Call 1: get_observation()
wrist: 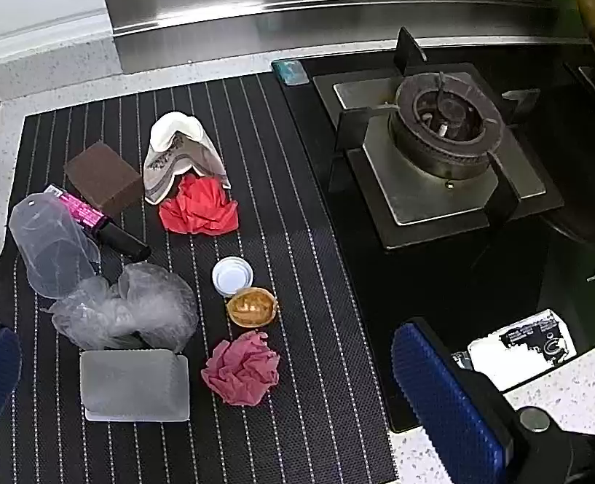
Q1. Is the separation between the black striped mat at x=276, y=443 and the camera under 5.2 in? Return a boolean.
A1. False

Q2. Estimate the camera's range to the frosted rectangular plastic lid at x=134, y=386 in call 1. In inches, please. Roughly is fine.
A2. 11 in.

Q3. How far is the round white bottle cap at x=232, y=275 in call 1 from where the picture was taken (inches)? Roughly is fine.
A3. 14 in.

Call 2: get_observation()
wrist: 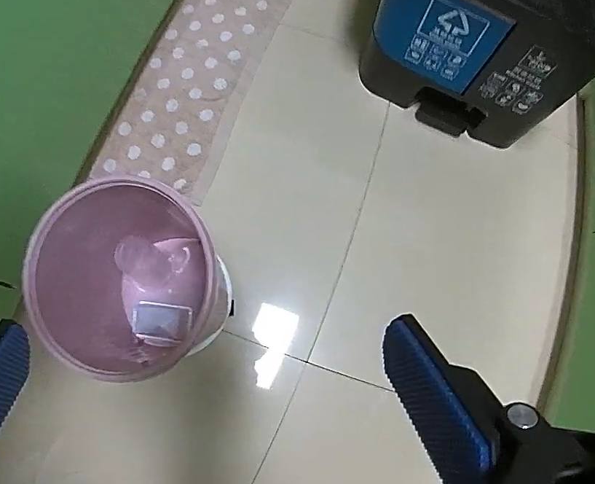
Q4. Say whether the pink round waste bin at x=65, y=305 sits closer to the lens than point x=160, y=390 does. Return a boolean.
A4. True

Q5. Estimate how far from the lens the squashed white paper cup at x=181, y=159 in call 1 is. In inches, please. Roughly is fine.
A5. 15 in.

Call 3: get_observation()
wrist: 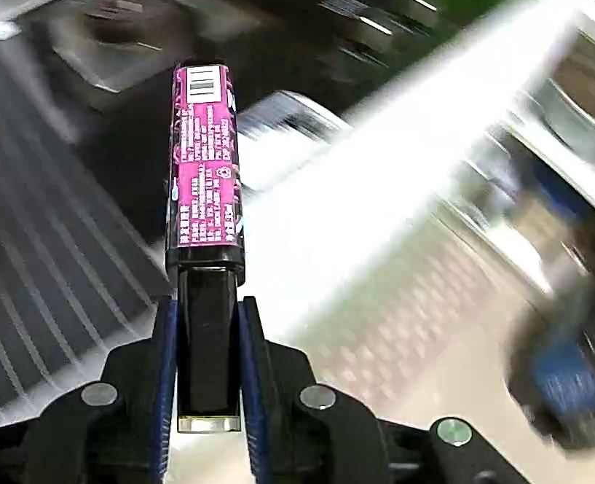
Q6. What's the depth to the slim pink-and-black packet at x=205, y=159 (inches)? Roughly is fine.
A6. 5 in.

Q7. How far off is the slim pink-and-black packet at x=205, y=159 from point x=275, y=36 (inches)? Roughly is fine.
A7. 14 in.

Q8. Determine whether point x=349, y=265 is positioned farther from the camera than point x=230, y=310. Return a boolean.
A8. True

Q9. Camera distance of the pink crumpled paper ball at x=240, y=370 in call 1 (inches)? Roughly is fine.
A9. 12 in.

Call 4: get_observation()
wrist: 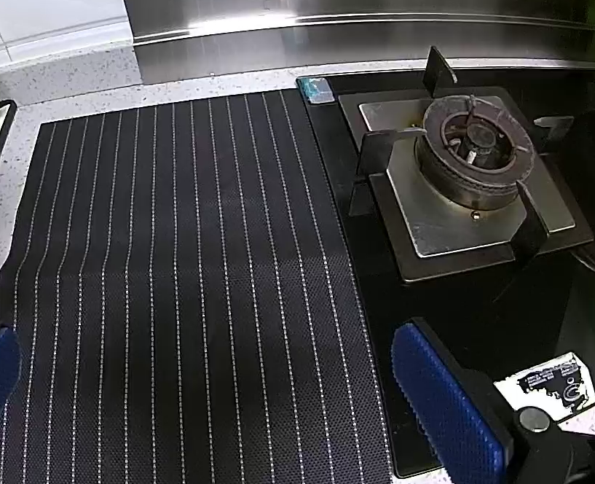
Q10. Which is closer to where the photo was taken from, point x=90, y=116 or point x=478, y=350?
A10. Point x=478, y=350.

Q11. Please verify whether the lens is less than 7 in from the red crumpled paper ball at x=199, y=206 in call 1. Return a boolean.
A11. False

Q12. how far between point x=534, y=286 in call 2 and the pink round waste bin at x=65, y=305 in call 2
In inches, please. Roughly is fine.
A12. 31 in.

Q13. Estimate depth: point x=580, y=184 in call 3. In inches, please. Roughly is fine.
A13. 35 in.

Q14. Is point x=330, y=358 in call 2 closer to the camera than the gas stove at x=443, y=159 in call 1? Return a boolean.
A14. False

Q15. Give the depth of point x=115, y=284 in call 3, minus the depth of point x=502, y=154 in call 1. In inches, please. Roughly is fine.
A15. -7 in.

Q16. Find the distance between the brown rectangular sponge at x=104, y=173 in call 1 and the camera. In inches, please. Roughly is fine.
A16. 15 in.

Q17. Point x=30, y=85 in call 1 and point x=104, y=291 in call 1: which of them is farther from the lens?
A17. Point x=30, y=85 in call 1.

